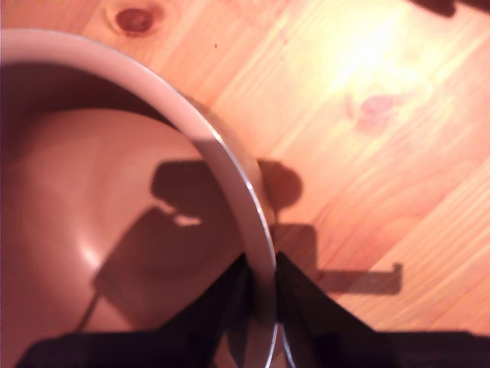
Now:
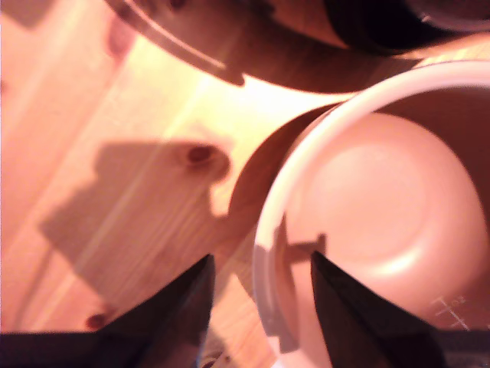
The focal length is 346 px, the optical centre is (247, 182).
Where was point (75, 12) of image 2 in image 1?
out of view
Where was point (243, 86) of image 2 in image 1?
[454, 13]
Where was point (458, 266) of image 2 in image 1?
out of view
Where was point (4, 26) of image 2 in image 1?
out of view
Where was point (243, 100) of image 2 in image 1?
[451, 31]
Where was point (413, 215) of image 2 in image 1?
out of view
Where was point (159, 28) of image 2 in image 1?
out of view
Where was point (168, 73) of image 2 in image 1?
out of view
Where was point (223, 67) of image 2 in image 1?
out of view
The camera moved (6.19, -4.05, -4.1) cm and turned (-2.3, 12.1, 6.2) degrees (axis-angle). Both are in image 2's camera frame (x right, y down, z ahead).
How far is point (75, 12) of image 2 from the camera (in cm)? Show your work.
Match in image 1: out of view, so can't triangulate
Depth by eye ≈ 22.6 cm
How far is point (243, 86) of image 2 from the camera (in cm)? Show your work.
Match in image 1: (454, 13)
Lens distortion: small
With the camera's turn undone = (454, 13) rotated by (2.3, -12.1, -6.2) degrees = (350, -5)
Shift in x = 350 − 243 = 107 px
Pixels from centre = 350 − 247 = 103 px
Depth = (focal length × move right − pixels from centre × move ahead) / shift = (346 × 6.19 − 103 × (-4.1)) / 107 = (2141.74 − (-422.3)) / 107 = 2564.04 / 107 = 24.0 cm
